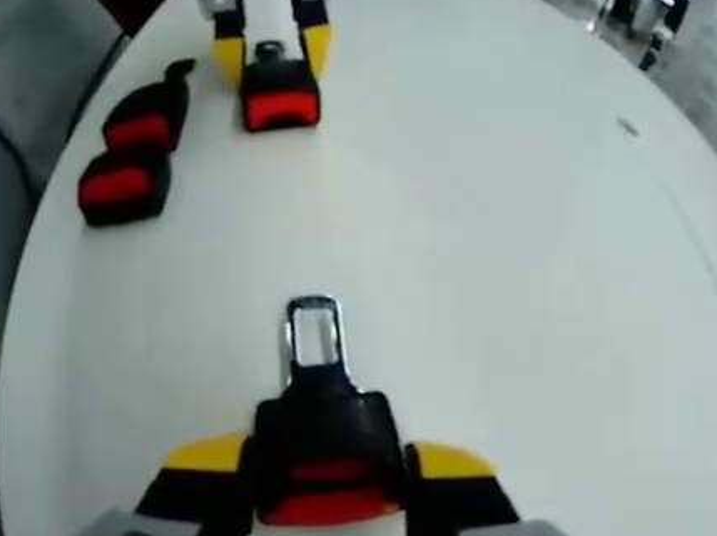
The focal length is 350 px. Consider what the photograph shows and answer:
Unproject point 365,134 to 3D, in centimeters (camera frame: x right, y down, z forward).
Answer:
(0.6, -9.0, 22.7)

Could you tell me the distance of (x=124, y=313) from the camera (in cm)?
14.0

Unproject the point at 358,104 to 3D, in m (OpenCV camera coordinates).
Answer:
(0.003, -0.124, 0.247)

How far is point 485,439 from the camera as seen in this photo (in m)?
0.13

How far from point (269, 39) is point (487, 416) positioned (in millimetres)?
380

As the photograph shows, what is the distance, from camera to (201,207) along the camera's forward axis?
0.583 feet

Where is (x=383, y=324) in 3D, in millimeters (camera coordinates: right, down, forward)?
(11, 25, 156)

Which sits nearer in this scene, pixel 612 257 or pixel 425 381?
pixel 425 381

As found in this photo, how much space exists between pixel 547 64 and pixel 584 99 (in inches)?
3.44

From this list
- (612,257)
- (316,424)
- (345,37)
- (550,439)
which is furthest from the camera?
(345,37)

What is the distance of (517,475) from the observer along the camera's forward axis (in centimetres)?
12.7

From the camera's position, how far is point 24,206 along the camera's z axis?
0.554 ft

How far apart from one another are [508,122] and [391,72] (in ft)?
0.37

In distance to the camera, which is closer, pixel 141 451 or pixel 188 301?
pixel 141 451

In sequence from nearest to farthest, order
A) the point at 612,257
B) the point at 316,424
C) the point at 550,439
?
the point at 316,424
the point at 550,439
the point at 612,257

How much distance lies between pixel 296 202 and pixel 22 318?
0.17 meters

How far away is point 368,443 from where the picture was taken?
10.4cm

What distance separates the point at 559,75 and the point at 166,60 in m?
0.49

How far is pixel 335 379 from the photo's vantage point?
123mm

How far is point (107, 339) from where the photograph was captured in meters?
0.13

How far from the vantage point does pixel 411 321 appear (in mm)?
159

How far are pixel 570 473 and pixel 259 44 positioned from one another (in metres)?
0.40
